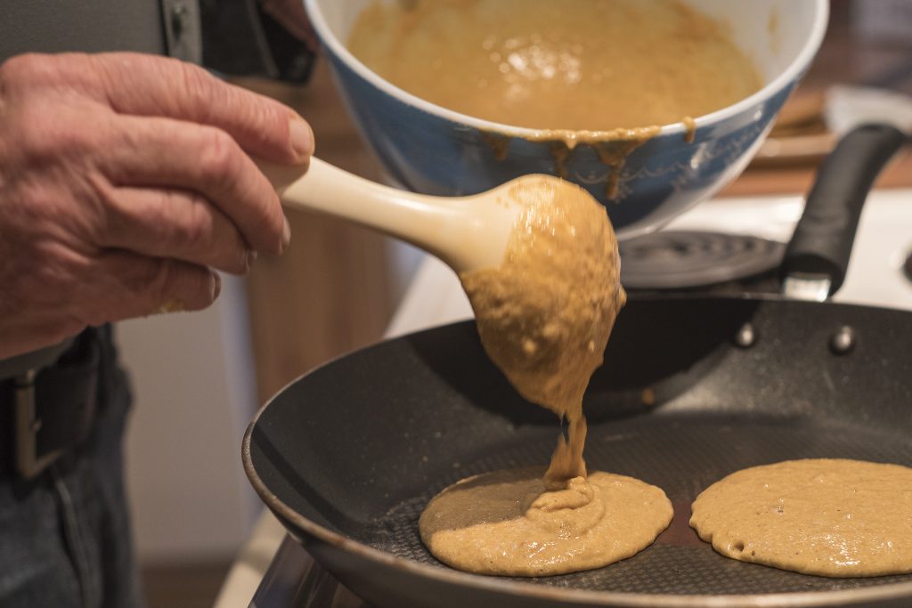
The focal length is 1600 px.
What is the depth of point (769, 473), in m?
0.748
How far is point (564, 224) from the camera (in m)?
0.670
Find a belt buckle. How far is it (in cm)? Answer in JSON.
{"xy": [29, 430], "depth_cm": 77.1}
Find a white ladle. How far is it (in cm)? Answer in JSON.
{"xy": [407, 213], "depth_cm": 67.0}
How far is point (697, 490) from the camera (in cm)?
74.6
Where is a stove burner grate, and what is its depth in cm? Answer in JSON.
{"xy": [694, 260], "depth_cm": 92.3}
